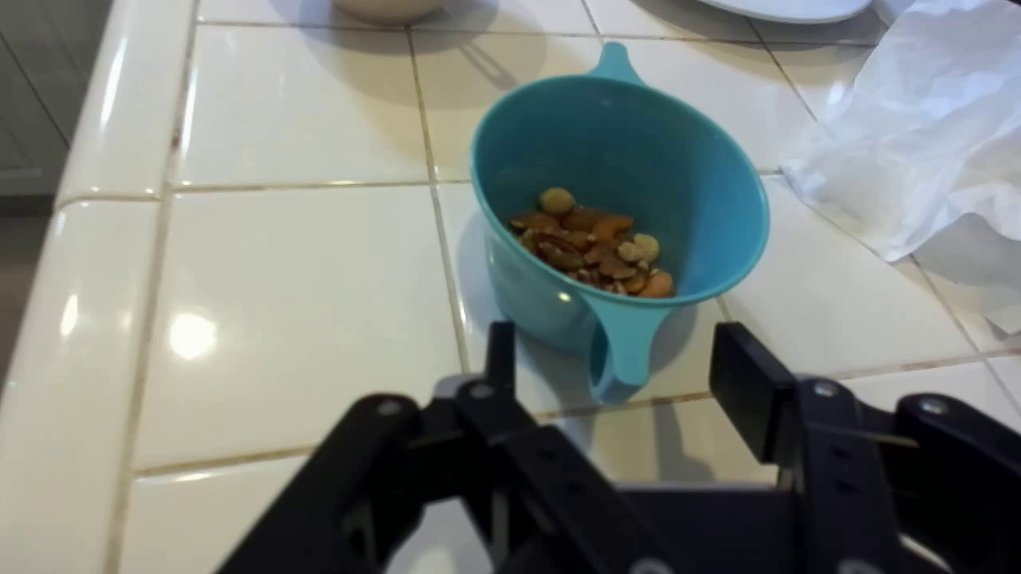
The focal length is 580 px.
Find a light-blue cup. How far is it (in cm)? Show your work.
Location: (590, 134)
Edge pixels: (505, 313), (695, 110)
Size in pixels = √((695 - 505)² + (313 - 110)²) = 278 px
Real size ≈ 9.8 cm
Depth = focal length · real size / size in pixels = 580 · 9.8 / 278 = 20.4 cm
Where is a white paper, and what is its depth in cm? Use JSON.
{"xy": [905, 162], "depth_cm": 28.7}
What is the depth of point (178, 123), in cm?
24.6
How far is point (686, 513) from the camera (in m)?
0.090
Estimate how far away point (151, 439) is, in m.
0.174
